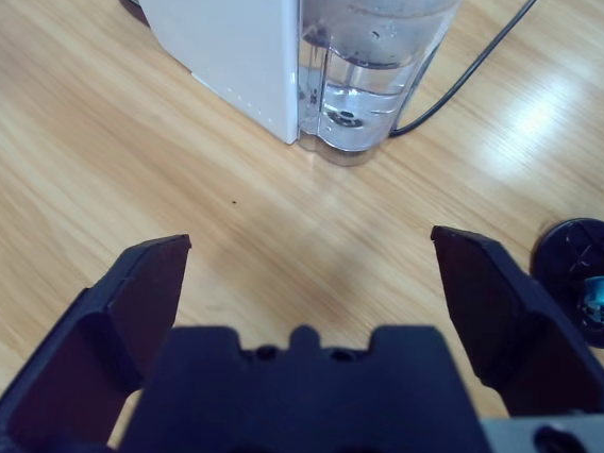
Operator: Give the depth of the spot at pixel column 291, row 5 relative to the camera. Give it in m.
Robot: About 0.177 meters
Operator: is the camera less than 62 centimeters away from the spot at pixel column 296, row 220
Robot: Yes
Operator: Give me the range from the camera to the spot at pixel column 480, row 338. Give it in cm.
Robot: About 8.6 centimeters
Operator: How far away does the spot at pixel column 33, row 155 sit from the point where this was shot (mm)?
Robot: About 290 millimeters
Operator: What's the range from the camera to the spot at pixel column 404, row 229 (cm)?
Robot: About 27.4 centimeters
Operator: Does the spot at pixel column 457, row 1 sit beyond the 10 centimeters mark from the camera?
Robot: Yes
